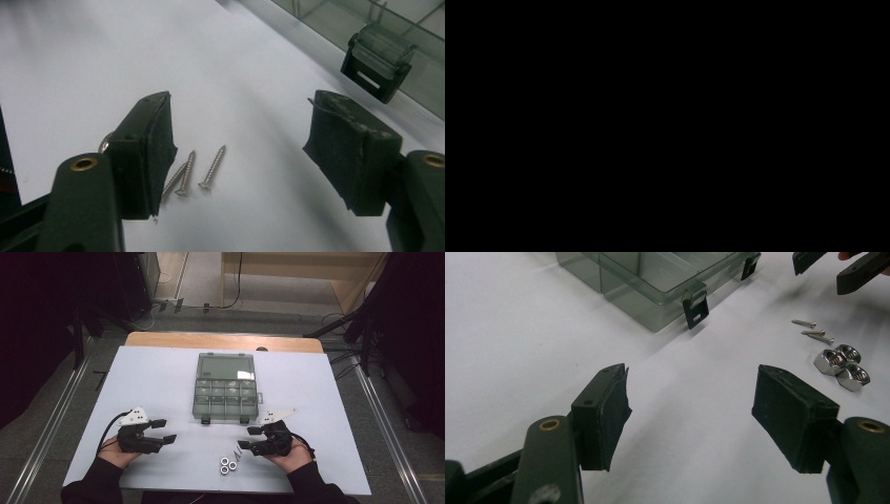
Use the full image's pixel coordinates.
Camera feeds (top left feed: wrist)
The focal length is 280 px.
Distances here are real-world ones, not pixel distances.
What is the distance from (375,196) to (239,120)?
0.262 ft

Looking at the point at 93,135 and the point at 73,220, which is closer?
the point at 73,220

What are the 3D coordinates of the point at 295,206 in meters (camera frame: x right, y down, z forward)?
(0.032, 0.035, 0.122)

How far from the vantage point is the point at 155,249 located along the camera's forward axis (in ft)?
0.43

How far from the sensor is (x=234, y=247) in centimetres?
12.2

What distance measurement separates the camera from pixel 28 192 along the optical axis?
167mm

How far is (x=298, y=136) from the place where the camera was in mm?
135

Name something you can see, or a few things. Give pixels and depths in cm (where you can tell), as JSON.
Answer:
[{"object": "clear compartment box", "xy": [397, 23]}, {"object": "white table", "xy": [79, 55], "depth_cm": 20.9}, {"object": "nut", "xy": [106, 142]}]

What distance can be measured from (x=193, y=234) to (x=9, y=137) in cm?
15.6

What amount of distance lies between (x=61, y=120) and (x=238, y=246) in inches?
5.62

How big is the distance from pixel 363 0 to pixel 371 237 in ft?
0.31

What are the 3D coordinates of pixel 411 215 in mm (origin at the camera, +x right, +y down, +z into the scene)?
(46, 22, 67)

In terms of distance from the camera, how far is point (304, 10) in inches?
5.82

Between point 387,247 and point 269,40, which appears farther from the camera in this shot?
point 269,40

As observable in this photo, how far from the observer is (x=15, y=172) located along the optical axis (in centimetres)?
17.7

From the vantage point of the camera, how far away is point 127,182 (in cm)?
7.4

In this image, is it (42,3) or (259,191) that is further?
(42,3)

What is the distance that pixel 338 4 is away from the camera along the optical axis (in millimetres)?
120
